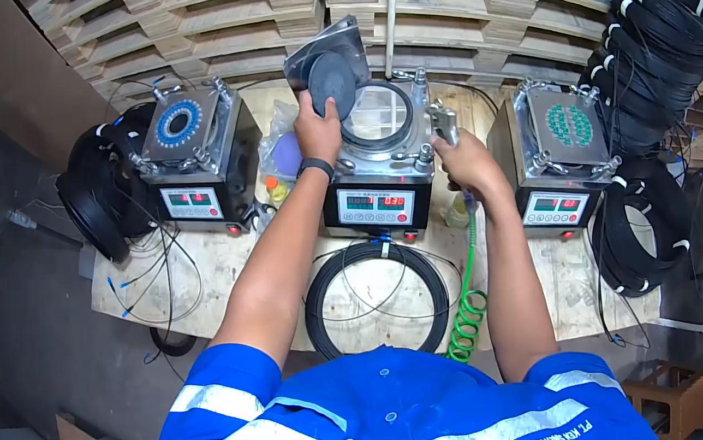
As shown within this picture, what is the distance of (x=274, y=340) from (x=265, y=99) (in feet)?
2.786

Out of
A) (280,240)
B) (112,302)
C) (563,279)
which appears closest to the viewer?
(280,240)

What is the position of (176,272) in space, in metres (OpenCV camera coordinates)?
(-0.492, 0.152, 0.849)

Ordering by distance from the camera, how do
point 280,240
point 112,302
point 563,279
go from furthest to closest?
1. point 112,302
2. point 563,279
3. point 280,240

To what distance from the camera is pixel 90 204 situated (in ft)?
2.094

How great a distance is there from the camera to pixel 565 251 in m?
0.750

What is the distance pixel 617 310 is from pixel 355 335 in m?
0.717

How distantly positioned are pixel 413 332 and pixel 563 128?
552mm

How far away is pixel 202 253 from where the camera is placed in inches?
33.52

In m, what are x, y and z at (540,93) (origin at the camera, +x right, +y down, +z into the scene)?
(0.400, -0.264, 0.595)

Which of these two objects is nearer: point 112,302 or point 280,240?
point 280,240

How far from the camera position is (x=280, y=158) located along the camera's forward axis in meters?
0.827

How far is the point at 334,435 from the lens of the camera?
231mm

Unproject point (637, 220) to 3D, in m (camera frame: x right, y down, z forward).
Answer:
(0.865, 0.019, 0.750)

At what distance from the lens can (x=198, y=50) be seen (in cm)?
97.2

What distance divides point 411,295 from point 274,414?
569 millimetres

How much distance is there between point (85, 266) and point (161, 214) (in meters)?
1.627

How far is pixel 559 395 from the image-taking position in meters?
0.238

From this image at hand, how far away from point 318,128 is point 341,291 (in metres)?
0.411

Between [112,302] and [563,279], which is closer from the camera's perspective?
[563,279]

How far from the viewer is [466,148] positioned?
436 millimetres

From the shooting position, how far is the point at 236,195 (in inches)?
34.56
